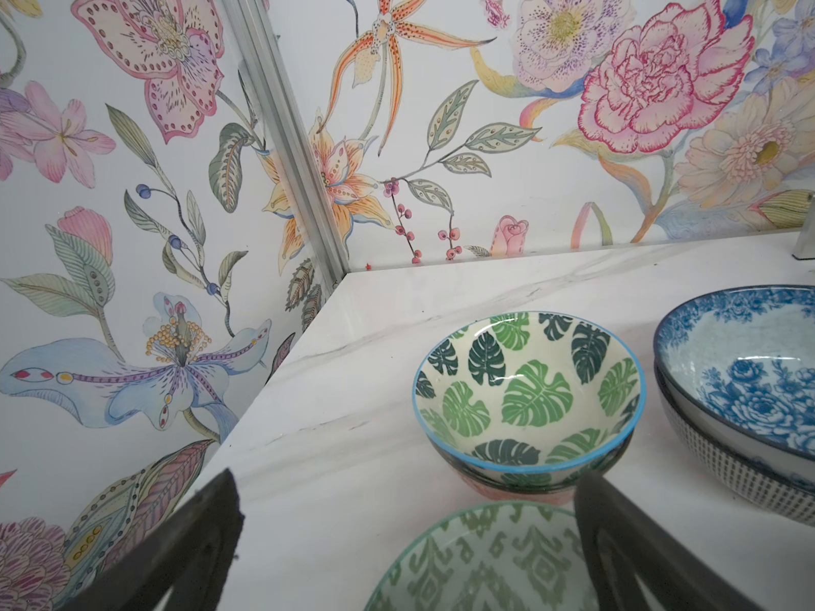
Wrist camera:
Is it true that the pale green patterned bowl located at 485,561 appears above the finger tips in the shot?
no

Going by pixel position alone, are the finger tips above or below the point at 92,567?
above

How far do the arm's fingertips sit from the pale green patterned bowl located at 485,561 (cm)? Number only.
5.5

